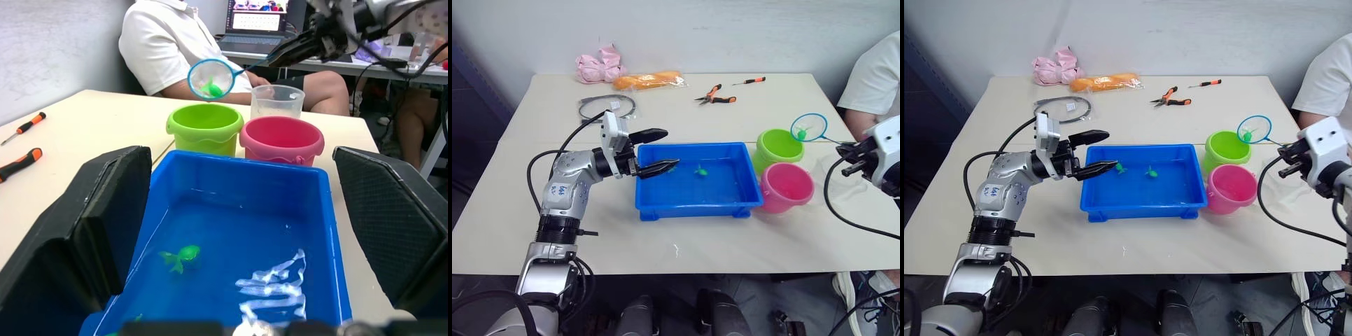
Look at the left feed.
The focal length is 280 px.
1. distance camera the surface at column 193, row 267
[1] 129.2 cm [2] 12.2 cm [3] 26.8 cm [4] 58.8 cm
[3]
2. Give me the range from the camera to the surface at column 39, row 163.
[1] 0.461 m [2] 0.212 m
[1]
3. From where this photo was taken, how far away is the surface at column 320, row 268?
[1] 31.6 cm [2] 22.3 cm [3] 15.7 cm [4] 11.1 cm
[2]
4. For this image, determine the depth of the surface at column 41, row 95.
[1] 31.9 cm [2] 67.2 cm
[2]
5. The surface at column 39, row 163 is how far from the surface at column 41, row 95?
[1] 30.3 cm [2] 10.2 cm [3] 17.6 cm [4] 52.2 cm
[1]
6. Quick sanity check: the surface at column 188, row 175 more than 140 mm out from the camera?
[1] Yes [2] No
[1]
